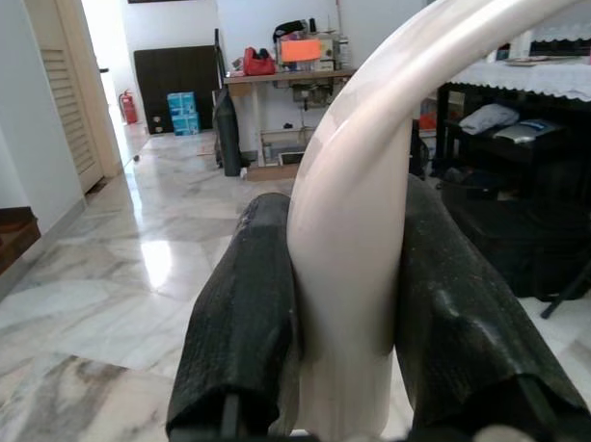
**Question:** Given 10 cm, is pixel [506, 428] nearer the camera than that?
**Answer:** Yep

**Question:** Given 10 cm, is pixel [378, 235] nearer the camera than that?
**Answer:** Yep

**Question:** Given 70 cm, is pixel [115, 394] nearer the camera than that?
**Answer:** Nope

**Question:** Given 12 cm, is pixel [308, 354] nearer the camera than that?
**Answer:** Yep

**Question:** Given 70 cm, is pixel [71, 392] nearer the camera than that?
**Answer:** Nope

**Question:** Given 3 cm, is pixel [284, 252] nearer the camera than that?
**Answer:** Nope

